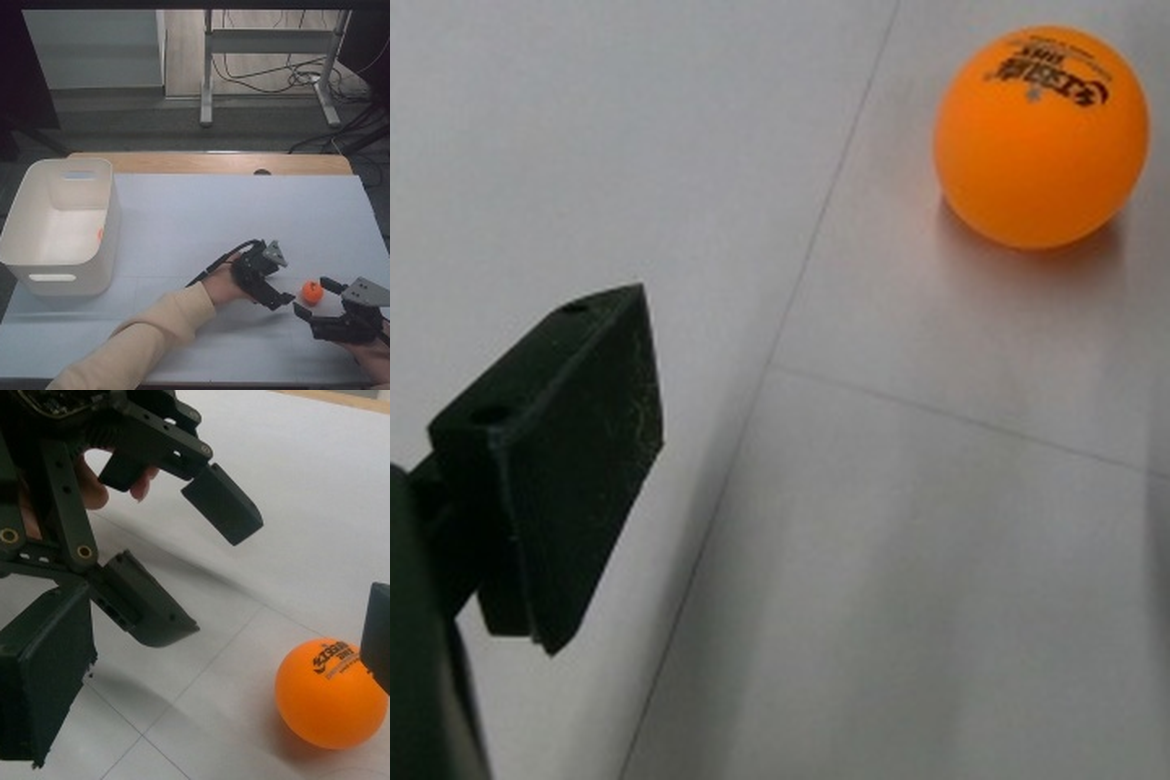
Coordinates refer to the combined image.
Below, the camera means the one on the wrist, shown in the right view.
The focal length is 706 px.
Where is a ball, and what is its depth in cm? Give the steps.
Location: (1041, 135)
Edges: (934, 137), (1149, 137)
Size in the image = 1149 - 934 = 215 px
Real size ≈ 3.8 cm
Distance = focal length * real size / size in the image = 706 * 3.8 / 215 = 12.5 cm
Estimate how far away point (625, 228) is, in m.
0.144
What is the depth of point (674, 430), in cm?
12.7
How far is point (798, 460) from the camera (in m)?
0.127
